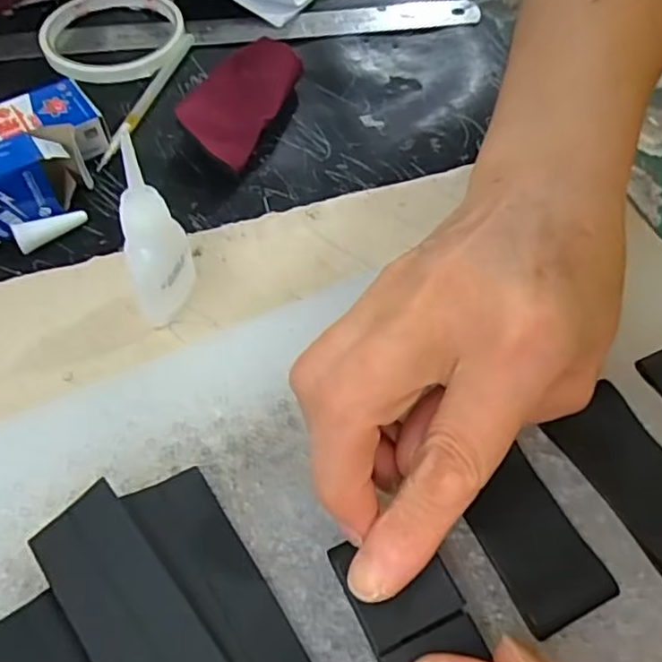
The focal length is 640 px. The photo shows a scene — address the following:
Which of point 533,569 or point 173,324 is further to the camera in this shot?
point 173,324

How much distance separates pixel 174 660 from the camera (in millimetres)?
164

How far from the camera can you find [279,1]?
0.41 m

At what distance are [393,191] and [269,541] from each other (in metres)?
0.17

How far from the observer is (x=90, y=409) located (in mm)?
212

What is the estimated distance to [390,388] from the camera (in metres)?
0.16

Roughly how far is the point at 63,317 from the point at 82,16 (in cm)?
26.3

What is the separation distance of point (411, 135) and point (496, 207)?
161 mm

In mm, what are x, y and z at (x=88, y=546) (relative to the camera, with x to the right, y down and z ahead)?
(-66, 59, 177)

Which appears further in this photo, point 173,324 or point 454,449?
point 173,324

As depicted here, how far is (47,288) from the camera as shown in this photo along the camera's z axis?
10.46 inches

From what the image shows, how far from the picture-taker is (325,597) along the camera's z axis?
0.18 m

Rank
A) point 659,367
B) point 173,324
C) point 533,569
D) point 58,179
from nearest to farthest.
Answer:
point 533,569, point 659,367, point 173,324, point 58,179

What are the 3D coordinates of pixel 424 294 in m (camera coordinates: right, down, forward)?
(0.024, -0.010, 0.169)

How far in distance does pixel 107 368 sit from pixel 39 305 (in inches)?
1.72

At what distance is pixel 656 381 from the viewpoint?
0.711ft

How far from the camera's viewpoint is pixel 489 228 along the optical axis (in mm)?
190

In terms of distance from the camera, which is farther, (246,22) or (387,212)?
(246,22)

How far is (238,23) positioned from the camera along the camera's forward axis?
1.359 feet

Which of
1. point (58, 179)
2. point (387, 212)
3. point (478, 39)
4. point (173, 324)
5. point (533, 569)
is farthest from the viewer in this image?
point (478, 39)

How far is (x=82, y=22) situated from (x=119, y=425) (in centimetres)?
32.2

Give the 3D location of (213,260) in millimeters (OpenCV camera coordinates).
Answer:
(-50, -30, 272)

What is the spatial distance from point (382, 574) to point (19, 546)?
10.6cm
